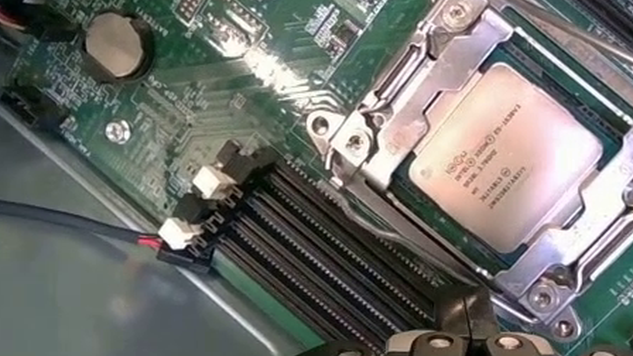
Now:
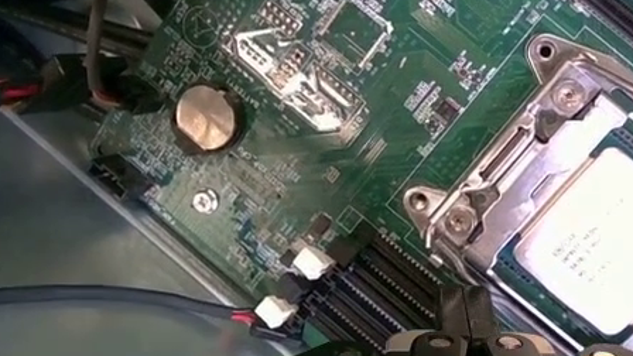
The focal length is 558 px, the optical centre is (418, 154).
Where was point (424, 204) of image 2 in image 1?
[326, 128]
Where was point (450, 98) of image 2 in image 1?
[348, 20]
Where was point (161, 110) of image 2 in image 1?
[75, 41]
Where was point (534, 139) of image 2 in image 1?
[426, 56]
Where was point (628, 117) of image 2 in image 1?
[514, 32]
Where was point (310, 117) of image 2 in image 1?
[216, 44]
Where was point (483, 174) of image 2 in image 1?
[378, 93]
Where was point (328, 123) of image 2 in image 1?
[233, 49]
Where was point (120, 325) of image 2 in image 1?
[14, 238]
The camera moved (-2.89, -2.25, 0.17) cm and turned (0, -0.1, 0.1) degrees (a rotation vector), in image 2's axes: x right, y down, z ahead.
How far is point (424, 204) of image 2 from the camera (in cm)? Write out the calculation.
Same point in image 1: (326, 128)
Lens distortion: small
With the camera's turn undone = (326, 128) rotated by (0, 0.1, -0.1) degrees = (327, 128)
Parallax in x = 327 - 424 = -97 px
Pixels from centre = 327 - 418 = -91 px
Depth = (focal length × move right - pixels from centre × move ahead) / parallax = (558 × (-2.89) - (-91) × 0.17) / (-97) = (-1612.62 - (-15.47)) / (-97) = -1597.15 / (-97) = 16.5 cm
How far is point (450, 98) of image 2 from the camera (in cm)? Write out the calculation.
Same point in image 1: (348, 20)
Lens distortion: small
With the camera's turn undone = (348, 20) rotated by (0, 0.1, -0.1) degrees = (349, 20)
Parallax in x = 349 - 450 = -101 px
Pixels from centre = 349 - 418 = -69 px
Depth = (focal length × move right - pixels from centre × move ahead) / parallax = (558 × (-2.89) - (-69) × 0.17) / (-101) = (-1612.62 - (-11.73)) / (-101) = -1600.89 / (-101) = 15.9 cm
